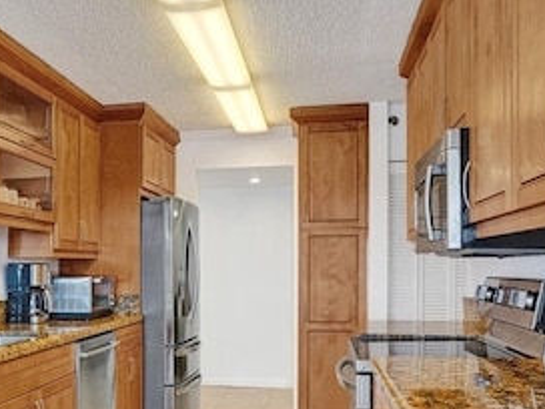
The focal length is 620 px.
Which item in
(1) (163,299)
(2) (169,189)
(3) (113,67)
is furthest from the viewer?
(2) (169,189)

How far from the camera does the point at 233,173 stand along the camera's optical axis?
6085 millimetres

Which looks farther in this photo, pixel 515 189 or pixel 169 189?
pixel 169 189

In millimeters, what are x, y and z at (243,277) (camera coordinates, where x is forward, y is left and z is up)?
(6451, 325, -766)

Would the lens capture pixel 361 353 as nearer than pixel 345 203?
Yes

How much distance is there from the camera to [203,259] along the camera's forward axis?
6.45m

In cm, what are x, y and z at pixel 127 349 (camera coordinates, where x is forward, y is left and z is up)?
(400, 97, -97)

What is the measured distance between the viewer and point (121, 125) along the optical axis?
450cm

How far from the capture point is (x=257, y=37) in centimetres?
325

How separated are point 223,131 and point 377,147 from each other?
1441 millimetres

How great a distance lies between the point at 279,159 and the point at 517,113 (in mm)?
3781

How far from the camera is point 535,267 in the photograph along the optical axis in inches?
109

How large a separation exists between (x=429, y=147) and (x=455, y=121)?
1.64ft

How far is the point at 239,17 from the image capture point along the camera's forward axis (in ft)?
9.79

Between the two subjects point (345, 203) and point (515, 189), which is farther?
point (345, 203)

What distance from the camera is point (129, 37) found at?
10.2 feet

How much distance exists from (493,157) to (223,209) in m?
4.71

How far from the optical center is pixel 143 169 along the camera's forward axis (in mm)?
4489

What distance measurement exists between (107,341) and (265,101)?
6.72 ft

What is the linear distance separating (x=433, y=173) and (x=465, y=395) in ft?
3.39

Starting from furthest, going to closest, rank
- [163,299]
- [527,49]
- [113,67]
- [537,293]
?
[163,299] → [113,67] → [537,293] → [527,49]

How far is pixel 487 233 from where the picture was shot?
2.11 meters

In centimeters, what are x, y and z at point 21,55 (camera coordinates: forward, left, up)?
(317, 132, 78)
